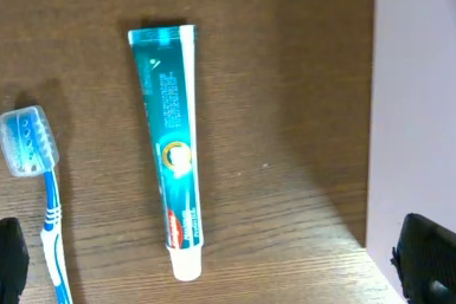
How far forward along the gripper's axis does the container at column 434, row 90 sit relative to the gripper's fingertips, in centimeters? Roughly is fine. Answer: approx. 8 centimeters
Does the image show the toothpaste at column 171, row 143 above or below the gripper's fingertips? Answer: above
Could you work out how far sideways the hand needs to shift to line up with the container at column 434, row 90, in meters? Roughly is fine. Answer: right 0.10 meters
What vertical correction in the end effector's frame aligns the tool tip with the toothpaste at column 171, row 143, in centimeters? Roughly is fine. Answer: down 4 centimeters
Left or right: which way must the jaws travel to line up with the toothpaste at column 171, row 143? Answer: left
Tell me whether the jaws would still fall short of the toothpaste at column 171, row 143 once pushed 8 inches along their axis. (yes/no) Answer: no
